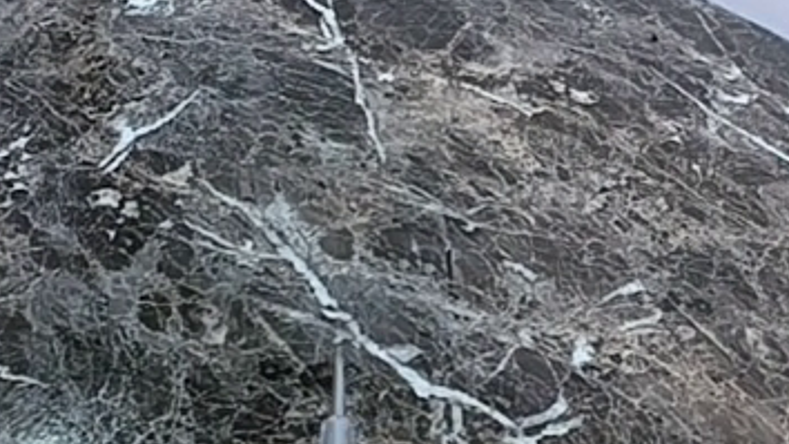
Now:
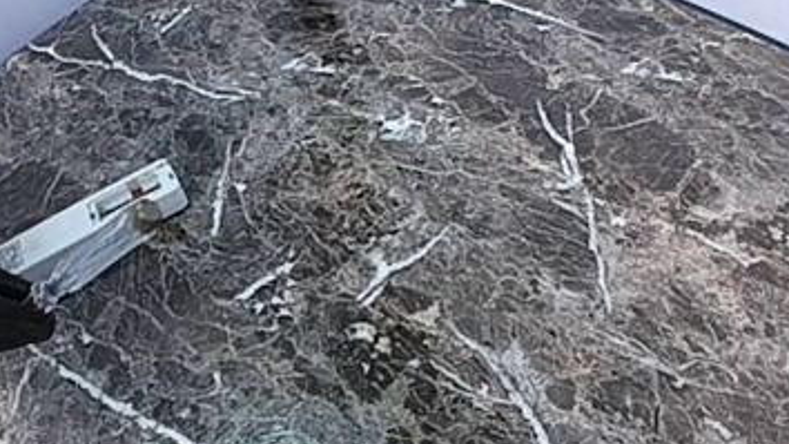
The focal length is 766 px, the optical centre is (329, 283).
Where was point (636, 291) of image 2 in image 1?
[411, 140]
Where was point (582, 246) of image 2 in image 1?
[348, 101]
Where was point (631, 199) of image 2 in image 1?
[399, 57]
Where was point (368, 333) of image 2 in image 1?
[113, 199]
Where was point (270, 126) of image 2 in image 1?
[7, 11]
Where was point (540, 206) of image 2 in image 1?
[299, 66]
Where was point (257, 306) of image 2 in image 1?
out of view
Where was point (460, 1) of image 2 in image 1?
out of view
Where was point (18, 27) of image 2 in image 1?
out of view
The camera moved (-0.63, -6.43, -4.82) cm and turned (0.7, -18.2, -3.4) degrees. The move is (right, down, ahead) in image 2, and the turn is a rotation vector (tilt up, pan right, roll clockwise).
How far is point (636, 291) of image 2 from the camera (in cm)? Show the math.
Match in image 1: (411, 140)
Lens distortion: too large to triangulate
Depth ≈ 38.9 cm
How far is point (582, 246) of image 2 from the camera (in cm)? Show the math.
Match in image 1: (348, 101)
Lens distortion: too large to triangulate
Depth ≈ 41.3 cm
